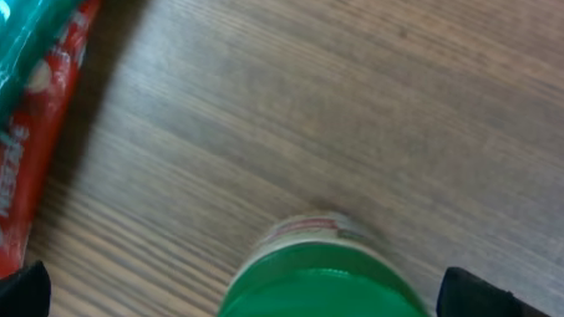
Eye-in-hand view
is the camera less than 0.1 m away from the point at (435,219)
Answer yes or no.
No
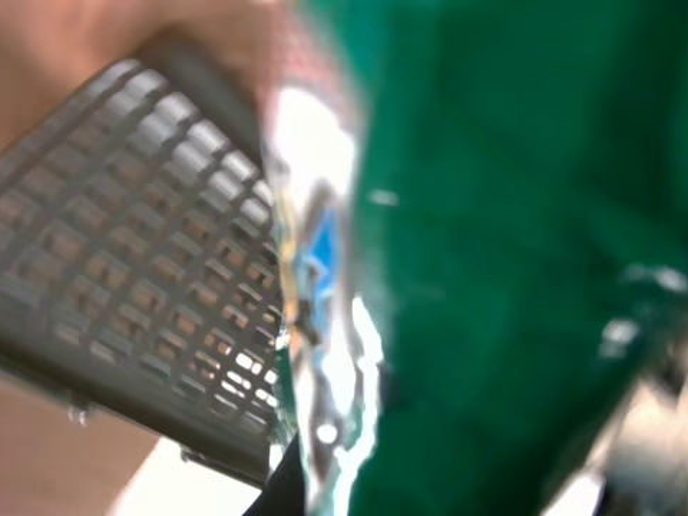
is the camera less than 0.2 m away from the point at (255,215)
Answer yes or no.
No
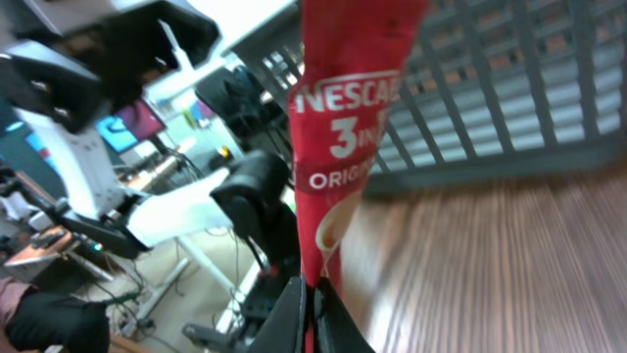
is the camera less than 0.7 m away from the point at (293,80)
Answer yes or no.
Yes
